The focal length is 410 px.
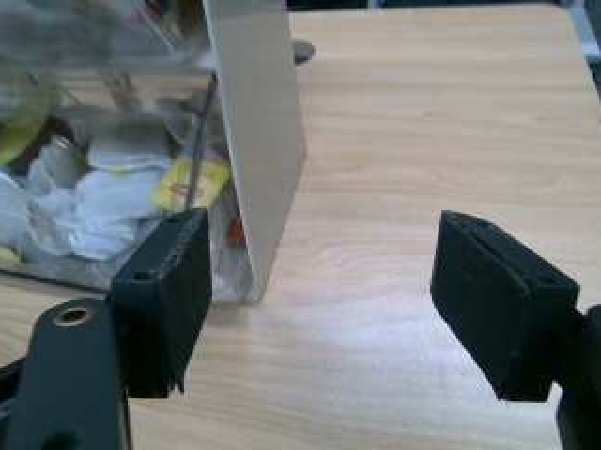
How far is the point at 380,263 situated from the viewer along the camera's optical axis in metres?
0.24

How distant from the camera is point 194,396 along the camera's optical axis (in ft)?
0.67

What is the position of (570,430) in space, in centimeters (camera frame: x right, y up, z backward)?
(4.5, -3.4, -6.9)

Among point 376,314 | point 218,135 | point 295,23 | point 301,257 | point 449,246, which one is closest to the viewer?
point 449,246

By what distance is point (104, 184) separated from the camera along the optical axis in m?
0.19

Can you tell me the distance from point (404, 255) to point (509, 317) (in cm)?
16.4

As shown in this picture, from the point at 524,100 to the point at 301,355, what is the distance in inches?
9.98

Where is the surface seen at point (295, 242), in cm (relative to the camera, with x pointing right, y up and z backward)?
(-0.3, -1.1, -25.4)

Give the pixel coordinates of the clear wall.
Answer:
(77,216)

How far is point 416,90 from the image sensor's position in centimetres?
33.3

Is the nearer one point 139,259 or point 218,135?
point 139,259

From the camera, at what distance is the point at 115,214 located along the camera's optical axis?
7.18 inches

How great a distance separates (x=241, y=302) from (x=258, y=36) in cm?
14.0

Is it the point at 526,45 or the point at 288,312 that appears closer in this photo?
the point at 288,312

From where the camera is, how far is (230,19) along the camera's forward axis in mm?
156

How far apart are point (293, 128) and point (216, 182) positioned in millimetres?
89

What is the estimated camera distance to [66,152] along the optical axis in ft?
0.69

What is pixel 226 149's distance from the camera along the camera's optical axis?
178 mm
